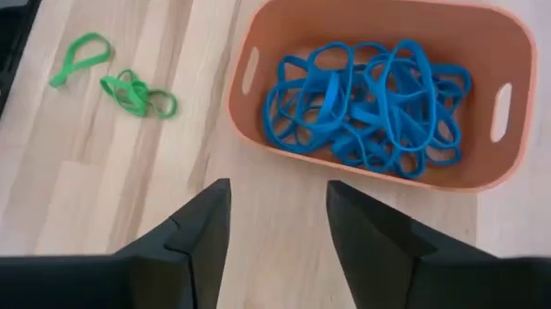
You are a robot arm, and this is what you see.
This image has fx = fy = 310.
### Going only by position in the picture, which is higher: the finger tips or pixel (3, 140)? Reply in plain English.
Pixel (3, 140) is higher in the picture.

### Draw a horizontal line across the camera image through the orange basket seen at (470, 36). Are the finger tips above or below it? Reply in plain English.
The finger tips appear below the orange basket seen at (470, 36) in the camera image.

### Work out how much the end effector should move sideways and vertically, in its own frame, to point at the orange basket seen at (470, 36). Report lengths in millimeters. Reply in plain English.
The in-plane displacement from the gripper axis to the orange basket seen at (470, 36) amounts to 119 mm right and 51 mm up.

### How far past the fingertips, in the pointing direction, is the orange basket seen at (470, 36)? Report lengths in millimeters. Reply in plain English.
The approach-axis offset between the TCP and the orange basket seen at (470, 36) is 93 mm.

